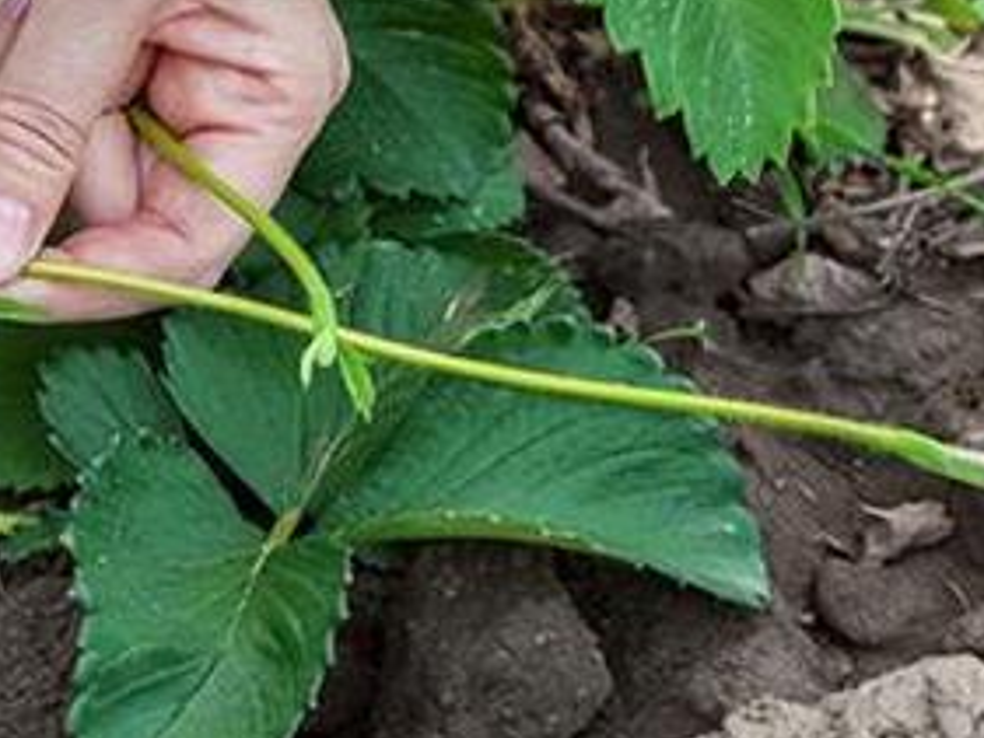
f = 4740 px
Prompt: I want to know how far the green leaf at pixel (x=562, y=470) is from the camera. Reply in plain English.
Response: I'd say 1.013m.

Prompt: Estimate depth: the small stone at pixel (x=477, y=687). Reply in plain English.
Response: Roughly 1.008m.

